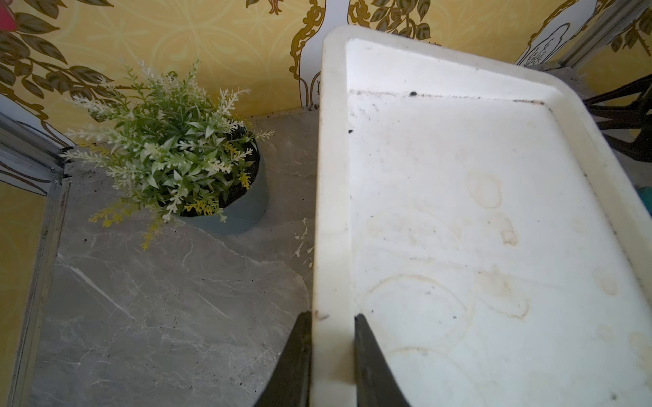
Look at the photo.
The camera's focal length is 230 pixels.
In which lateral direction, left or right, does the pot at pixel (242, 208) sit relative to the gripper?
Left.
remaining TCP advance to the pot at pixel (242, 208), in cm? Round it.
18 centimeters.
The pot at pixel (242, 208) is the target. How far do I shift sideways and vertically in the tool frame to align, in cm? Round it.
11 centimeters to the left, then 5 centimeters down.
